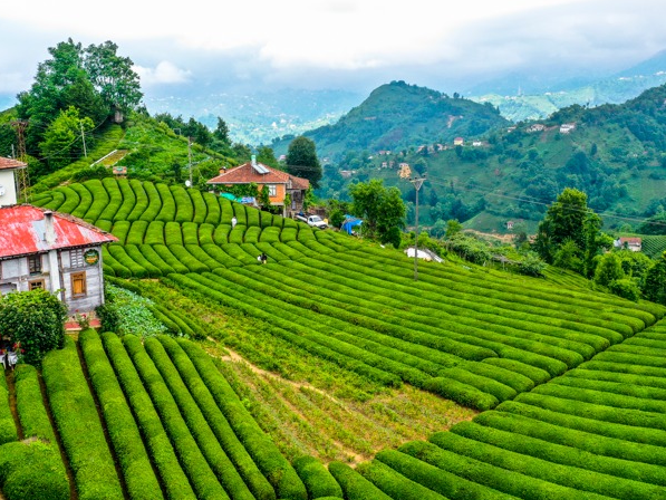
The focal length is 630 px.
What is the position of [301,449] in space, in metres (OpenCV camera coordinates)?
(-1.30, 8.23, 26.02)

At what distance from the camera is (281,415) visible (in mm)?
28592

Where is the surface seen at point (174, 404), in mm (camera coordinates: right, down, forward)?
(-6813, 6636, 26773)

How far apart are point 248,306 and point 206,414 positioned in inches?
635

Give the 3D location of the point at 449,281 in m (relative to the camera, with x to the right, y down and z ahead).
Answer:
(8.95, 2.45, 48.85)

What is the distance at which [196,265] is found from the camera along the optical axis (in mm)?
50768

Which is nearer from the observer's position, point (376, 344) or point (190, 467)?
point (190, 467)

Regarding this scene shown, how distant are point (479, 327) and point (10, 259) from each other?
27.7 m

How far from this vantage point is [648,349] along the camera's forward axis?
36.6 meters

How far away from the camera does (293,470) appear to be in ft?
77.4

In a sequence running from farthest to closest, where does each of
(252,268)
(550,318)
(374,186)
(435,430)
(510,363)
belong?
(374,186) → (252,268) → (550,318) → (510,363) → (435,430)

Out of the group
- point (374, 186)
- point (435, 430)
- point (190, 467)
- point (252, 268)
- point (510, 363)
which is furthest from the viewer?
point (374, 186)

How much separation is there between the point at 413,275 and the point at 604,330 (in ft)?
51.7

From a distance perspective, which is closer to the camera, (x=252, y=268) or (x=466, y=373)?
(x=466, y=373)

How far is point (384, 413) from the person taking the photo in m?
29.5

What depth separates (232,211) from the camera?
6687 centimetres

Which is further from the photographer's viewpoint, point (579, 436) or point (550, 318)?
point (550, 318)

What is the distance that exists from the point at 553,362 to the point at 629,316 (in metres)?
10.8

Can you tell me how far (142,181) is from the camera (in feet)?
252

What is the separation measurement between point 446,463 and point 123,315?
878 inches

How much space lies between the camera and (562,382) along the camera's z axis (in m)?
32.5

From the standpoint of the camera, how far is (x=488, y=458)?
983 inches

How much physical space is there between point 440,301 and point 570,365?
451 inches
